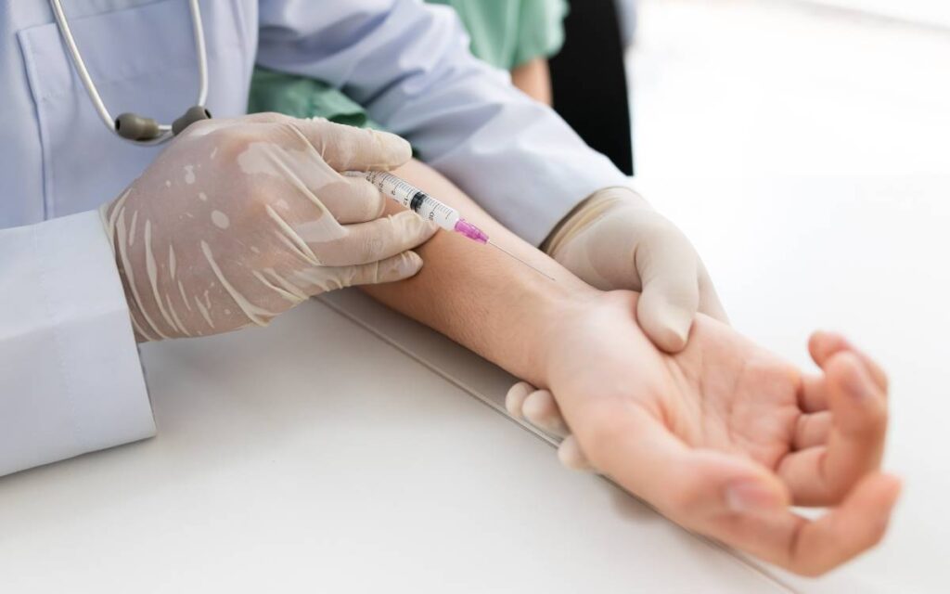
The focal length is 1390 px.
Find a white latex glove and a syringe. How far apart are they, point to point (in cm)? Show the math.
White latex glove: at (256, 223), depth ≈ 58.4 cm
Syringe: at (430, 209), depth ≈ 60.8 cm
Gap across the image ≈ 7.3 cm
Depth gap = 60.8 − 58.4 = 2.4 cm
Total distance = √(gap across the image² + depth gap²) = √(7.3² + 2.4²) = 7.7 cm
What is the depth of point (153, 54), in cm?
67.1
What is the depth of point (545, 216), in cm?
66.7
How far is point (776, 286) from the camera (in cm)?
67.3
